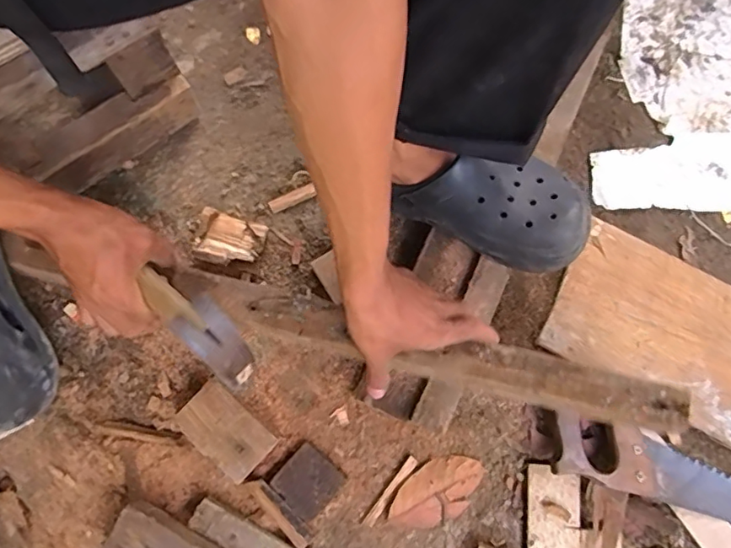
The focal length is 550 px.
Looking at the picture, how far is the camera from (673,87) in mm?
695

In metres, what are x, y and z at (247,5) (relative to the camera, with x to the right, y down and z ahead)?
(-0.152, -0.347, 0.712)

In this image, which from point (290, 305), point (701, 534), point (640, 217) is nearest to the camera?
point (290, 305)

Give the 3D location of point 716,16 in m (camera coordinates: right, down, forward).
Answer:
(0.468, -0.344, 0.719)

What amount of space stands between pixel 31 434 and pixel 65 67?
41.2cm

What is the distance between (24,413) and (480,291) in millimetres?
490

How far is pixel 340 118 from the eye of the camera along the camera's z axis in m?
0.322

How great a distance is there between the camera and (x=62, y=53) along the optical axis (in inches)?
14.91

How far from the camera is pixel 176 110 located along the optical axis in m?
0.637

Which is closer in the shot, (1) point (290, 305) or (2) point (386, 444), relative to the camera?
(1) point (290, 305)

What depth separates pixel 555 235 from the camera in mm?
530

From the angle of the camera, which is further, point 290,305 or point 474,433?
point 474,433

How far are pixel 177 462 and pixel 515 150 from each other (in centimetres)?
47.4

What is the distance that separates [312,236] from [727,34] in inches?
23.92

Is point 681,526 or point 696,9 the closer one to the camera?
point 681,526

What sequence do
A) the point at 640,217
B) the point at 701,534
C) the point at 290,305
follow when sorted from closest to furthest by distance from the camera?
1. the point at 290,305
2. the point at 701,534
3. the point at 640,217

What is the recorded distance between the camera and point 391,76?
1.016 ft

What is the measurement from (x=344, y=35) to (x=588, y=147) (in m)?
0.514

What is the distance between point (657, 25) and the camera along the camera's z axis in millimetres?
714

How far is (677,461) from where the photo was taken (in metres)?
0.594

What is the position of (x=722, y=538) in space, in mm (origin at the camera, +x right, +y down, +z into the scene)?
(385, 284, 579)

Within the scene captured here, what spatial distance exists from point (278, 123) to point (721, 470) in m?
0.650

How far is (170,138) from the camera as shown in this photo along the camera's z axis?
0.675 m
